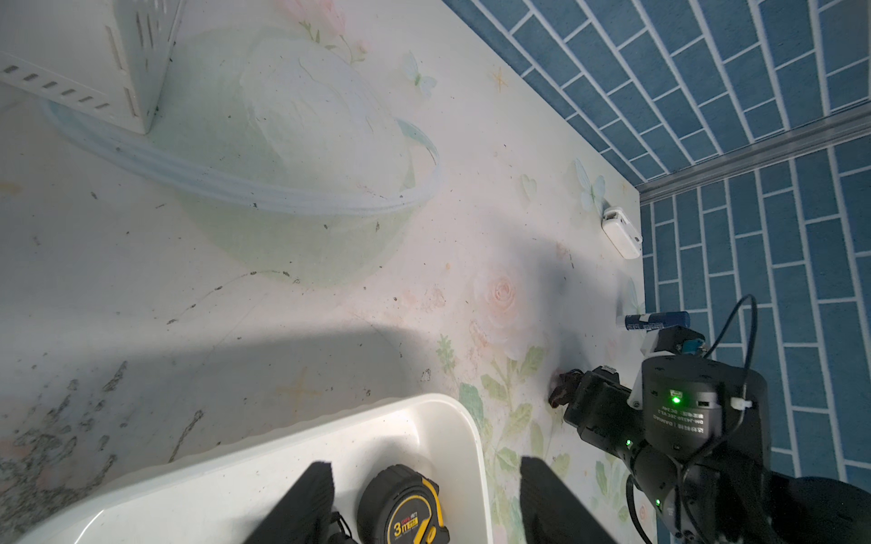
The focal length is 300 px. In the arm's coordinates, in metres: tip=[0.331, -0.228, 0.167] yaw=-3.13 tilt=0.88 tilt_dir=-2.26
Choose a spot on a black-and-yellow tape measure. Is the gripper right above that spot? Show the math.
Black-and-yellow tape measure: at (400, 516)
Going straight down, the gripper lands at: (292, 397)
Gap right in the picture ≈ 0.069 m
Gap up in the picture ≈ -0.080 m
Picture right, in the arm's axes = (cos(yaw), sin(yaw)) = (cos(-3.13), sin(-3.13)) = (-1.000, -0.012)
Picture up, in the arm's axes = (-sin(yaw), cos(yaw)) = (0.012, -1.000)
Move = gap right · picture right + gap up · picture up = 0.069 · (-1.000, -0.012) + (-0.080) · (0.012, -1.000) = (-0.070, 0.079) m
New position = tip + move = (0.331, -0.228) + (-0.070, 0.079) = (0.261, -0.149) m
Distance to move = √((-0.070)² + 0.079²) = 0.106 m
Lined up (within 0.02 m)? 0.106 ≥ 0.02, so no
